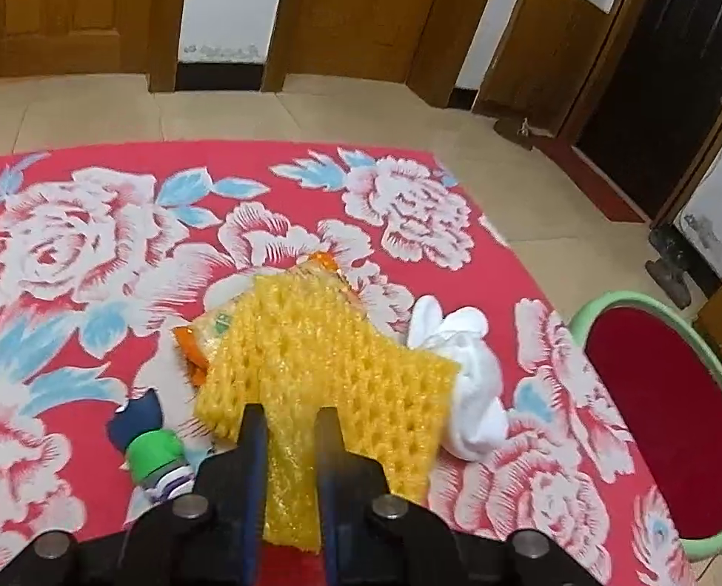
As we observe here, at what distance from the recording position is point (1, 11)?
1.12 metres

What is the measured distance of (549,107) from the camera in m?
2.44

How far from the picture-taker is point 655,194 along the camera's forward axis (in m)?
2.17

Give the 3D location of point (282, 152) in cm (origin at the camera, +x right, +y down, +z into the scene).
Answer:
(-5.9, -10.9, 33.8)

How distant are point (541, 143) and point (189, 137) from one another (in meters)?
1.92

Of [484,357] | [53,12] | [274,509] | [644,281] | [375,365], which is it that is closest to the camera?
[274,509]

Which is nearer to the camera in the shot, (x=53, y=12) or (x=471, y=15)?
(x=53, y=12)

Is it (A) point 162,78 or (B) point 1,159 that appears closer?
(B) point 1,159

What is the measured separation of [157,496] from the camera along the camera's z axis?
5.30 inches

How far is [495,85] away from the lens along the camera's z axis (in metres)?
2.19

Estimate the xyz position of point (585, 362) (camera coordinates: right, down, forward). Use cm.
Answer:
(15.3, 4.6, 27.9)

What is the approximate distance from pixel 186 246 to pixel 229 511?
19.5 centimetres

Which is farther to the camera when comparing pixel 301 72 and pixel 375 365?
pixel 301 72

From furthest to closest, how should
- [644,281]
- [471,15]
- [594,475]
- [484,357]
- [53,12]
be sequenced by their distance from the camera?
[471,15] → [644,281] → [53,12] → [594,475] → [484,357]

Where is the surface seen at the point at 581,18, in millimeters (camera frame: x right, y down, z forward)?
(1283, -1500, 1978)

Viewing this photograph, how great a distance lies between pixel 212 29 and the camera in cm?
142.2

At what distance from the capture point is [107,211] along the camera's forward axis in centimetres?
24.0

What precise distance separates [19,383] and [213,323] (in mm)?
93

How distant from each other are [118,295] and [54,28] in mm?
1858

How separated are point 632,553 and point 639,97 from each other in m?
2.79

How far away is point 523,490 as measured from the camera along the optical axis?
0.20 metres

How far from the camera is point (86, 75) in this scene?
1.48 m

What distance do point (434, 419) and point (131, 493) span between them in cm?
11.4
